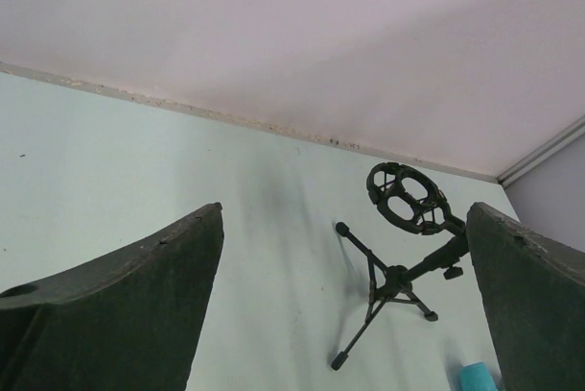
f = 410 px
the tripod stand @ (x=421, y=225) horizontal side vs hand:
right
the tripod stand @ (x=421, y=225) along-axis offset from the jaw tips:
5.4 in
